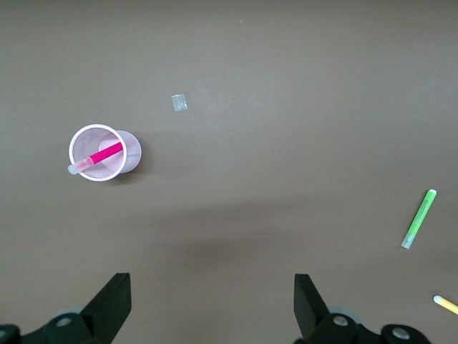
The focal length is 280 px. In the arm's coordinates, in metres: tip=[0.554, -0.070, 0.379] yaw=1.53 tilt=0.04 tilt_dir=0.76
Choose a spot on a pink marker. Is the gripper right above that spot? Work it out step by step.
Pink marker: pixel (105, 153)
Going straight down, the gripper lands at: (219, 184)
Error right in the image ≈ -0.191 m
Error up in the image ≈ 0.065 m
Image right, in the arm's axes = (cos(yaw), sin(yaw)) = (cos(1.53), sin(1.53)) = (0.041, 0.999)
Image up, in the arm's axes = (-sin(yaw), cos(yaw)) = (-0.999, 0.041)
Move = error right × image right + error up × image up = -0.191 × (0.041, 0.999) + 0.065 × (-0.999, 0.041) = (-0.073, -0.188) m
Goal = tip + move = (0.554, -0.070) + (-0.073, -0.188) = (0.481, -0.258) m
Length of the move = √((-0.073)² + (-0.188)²) = 0.202 m
Lined up (within 0.02 m)? 0.202 ≥ 0.02, so no
